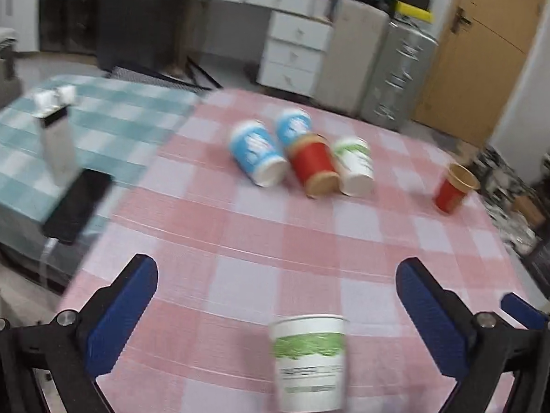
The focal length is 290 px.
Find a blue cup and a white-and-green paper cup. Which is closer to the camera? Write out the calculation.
Blue cup: pixel (253, 147), depth ~ 42.7 cm
White-and-green paper cup: pixel (307, 343), depth ~ 20.4 cm
Depths: 20.4 < 42.7
Closer: white-and-green paper cup
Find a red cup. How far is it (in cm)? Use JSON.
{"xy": [460, 181], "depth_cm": 44.7}
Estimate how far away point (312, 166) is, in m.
0.435
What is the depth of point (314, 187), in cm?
43.4
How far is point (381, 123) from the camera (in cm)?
189.6
